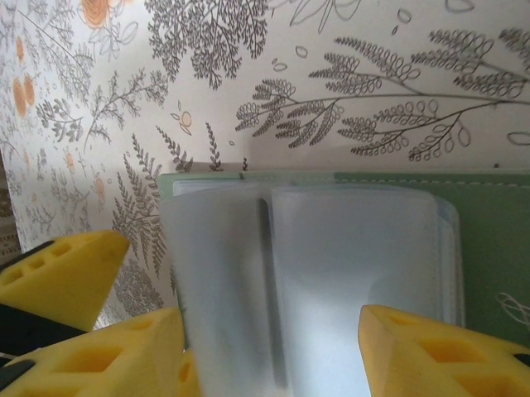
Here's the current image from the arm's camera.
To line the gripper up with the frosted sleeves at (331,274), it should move 1.9 centimetres to the right and 0.8 centimetres up.
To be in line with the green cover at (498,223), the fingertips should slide 5.9 centimetres to the right.
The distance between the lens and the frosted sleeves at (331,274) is 9.9 centimetres.
